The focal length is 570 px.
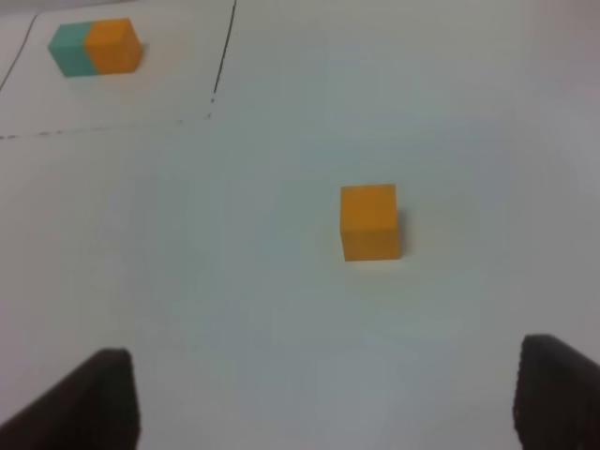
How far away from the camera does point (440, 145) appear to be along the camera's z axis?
480 millimetres

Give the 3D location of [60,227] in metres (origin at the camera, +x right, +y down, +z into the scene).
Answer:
(-0.200, 0.001, 0.477)

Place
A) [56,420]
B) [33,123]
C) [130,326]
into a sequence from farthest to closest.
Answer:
[33,123] → [130,326] → [56,420]

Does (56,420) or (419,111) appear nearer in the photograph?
(56,420)

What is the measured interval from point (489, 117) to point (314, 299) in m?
0.229

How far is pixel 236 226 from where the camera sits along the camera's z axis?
1.490ft

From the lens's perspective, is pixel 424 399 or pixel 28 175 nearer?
pixel 424 399

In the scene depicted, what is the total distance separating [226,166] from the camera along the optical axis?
0.498 meters

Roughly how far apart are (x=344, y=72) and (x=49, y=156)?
290mm

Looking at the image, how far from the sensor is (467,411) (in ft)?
1.122

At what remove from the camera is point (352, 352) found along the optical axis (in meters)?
0.374

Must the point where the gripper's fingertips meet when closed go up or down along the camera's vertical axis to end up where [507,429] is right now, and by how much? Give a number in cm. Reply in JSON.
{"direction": "down", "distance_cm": 8.8}

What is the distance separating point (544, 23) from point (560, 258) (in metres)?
0.283

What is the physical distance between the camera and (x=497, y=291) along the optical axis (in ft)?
1.277

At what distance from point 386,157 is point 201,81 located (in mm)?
219

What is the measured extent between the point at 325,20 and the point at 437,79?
0.156 metres

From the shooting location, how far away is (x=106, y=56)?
0.586 meters

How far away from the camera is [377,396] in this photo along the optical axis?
0.354 metres

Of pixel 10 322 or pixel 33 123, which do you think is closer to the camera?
pixel 10 322

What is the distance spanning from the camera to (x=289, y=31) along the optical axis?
0.615m

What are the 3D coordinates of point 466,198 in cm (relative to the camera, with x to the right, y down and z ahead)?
(12.7, -2.1, 44.2)

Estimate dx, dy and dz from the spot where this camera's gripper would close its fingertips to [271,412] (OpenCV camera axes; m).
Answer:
(-0.022, 0.086, 0.237)

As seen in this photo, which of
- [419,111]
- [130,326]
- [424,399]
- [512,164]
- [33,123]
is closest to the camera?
[424,399]

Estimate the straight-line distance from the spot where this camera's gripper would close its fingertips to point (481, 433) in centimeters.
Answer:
25.2

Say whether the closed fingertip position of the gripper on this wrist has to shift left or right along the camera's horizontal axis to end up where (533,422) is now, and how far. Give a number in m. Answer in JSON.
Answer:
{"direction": "right", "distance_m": 0.042}

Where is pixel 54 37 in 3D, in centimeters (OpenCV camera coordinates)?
(-25.5, -19.5, 59.4)

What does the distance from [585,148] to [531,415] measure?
1.319 ft
